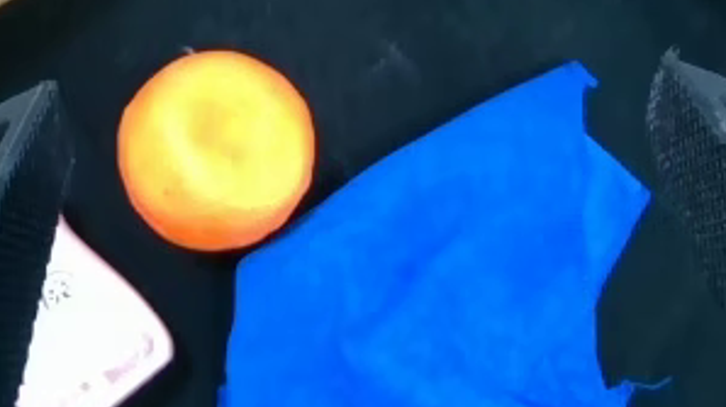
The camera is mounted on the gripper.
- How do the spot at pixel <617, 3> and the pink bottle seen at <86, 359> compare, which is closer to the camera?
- The pink bottle seen at <86, 359>.
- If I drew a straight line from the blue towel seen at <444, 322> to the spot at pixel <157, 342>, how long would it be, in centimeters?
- 10.4cm.
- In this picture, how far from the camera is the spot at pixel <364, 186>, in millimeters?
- 315mm.
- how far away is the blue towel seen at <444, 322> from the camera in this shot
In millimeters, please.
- 297mm.
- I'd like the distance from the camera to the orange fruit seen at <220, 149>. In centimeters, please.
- 27.3cm.
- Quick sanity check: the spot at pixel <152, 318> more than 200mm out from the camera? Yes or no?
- Yes.
